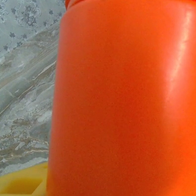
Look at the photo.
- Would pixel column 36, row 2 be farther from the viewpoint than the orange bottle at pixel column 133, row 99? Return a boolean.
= True
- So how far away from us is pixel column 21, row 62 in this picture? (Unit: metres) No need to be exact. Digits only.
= 0.43
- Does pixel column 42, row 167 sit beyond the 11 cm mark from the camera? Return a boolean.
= False
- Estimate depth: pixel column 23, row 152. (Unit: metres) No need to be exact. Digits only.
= 0.31
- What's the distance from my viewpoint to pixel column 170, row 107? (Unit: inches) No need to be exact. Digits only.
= 2
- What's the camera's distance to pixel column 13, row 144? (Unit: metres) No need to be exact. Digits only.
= 0.32
